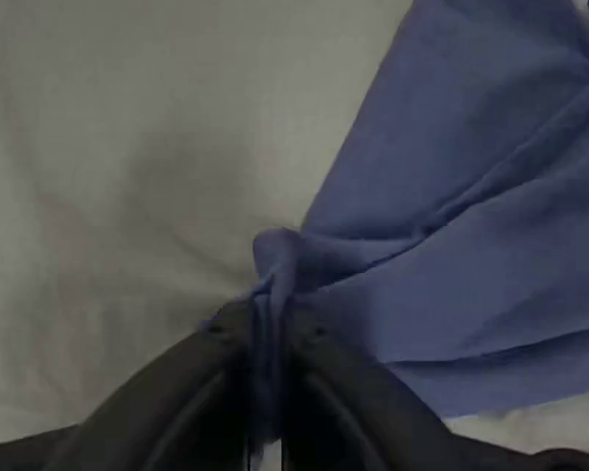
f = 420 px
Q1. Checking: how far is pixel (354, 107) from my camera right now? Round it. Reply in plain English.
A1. In camera coordinates, pixel (354, 107) has a depth of 20 cm.

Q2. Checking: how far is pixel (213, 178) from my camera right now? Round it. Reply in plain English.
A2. In camera coordinates, pixel (213, 178) has a depth of 17 cm.

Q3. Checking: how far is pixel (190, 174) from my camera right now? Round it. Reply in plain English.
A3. In camera coordinates, pixel (190, 174) has a depth of 17 cm.

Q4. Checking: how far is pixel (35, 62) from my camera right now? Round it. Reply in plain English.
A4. In camera coordinates, pixel (35, 62) has a depth of 16 cm.

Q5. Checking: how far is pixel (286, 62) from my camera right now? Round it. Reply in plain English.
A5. In camera coordinates, pixel (286, 62) has a depth of 19 cm.

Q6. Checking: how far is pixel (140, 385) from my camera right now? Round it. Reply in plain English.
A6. In camera coordinates, pixel (140, 385) has a depth of 8 cm.

